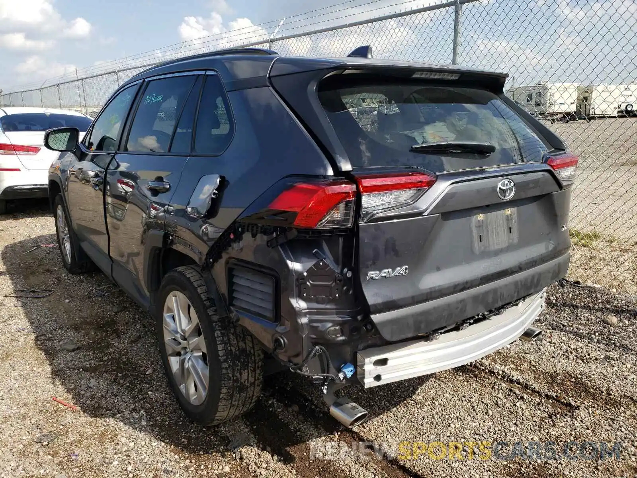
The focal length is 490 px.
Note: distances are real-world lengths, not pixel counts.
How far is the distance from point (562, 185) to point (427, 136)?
914 millimetres

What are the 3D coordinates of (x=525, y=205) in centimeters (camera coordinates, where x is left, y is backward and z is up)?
(-104, -246, 17)

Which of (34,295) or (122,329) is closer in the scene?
(122,329)

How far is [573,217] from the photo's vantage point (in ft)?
22.0

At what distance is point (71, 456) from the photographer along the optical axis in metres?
2.55

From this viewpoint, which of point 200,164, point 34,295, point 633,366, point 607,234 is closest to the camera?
point 200,164

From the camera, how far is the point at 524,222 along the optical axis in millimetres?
2477

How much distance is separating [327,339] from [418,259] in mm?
514

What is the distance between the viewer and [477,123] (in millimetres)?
2561

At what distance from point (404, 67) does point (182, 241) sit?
1.42 metres

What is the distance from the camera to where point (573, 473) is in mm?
2369

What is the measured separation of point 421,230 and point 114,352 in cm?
271

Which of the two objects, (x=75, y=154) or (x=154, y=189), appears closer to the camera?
(x=154, y=189)

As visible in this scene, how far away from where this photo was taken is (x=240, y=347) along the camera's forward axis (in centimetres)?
238

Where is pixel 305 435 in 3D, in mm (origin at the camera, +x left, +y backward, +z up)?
(73, -2688, -1076)

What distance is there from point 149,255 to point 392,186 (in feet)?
5.69

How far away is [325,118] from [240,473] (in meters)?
1.76

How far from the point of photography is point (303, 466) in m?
2.47

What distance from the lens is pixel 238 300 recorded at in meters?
2.21

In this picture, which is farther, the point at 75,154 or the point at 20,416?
the point at 75,154

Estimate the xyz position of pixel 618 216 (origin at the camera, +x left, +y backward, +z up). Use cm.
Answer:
(-431, -704, 33)

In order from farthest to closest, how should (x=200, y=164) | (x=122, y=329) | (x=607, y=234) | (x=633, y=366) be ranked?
1. (x=607, y=234)
2. (x=122, y=329)
3. (x=633, y=366)
4. (x=200, y=164)

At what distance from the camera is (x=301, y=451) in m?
2.57
